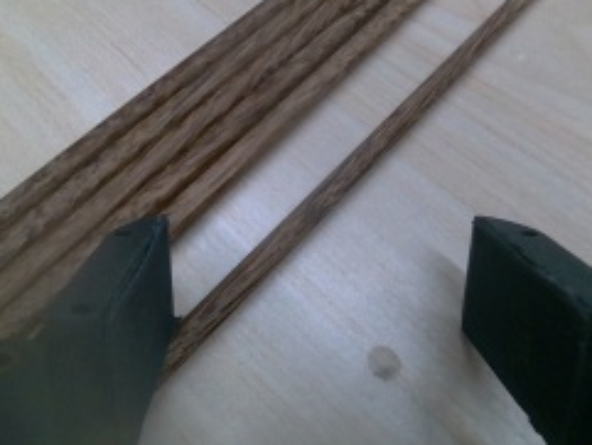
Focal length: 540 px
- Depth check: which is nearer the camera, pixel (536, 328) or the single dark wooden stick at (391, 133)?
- pixel (536, 328)
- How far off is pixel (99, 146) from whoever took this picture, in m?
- 0.117m
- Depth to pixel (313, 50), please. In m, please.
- 0.131m
